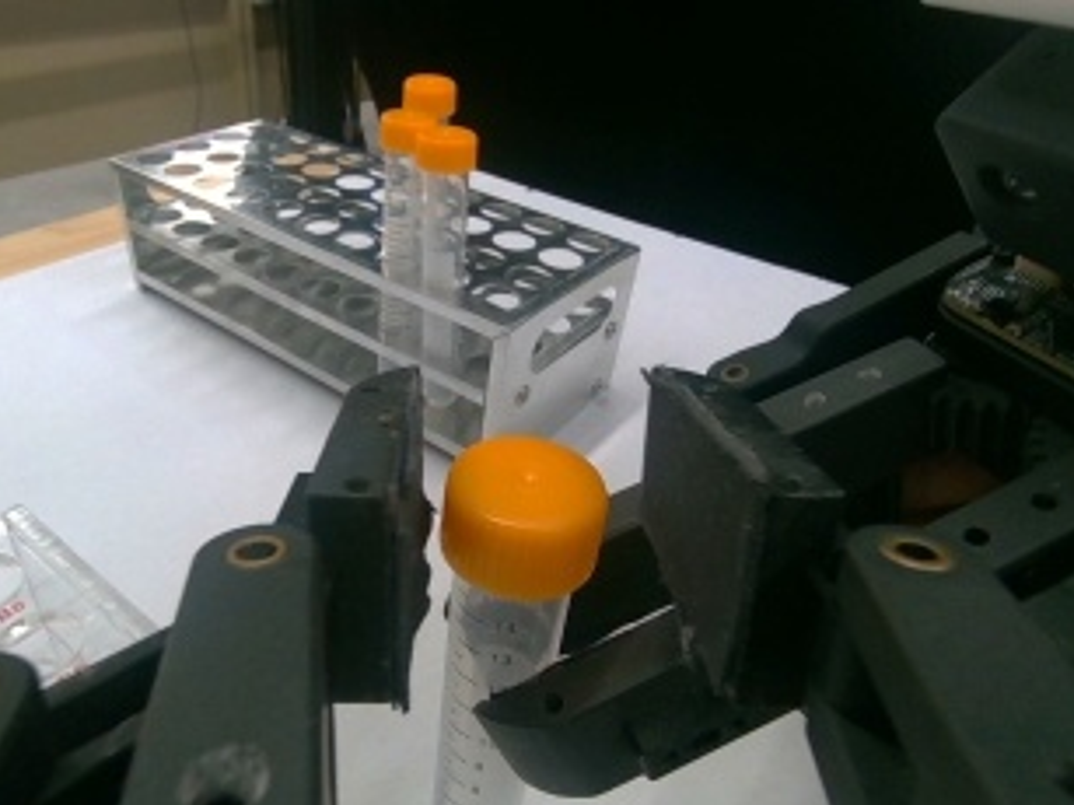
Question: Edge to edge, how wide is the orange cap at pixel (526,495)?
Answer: 0.020 m

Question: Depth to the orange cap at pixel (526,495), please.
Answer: 0.097 m

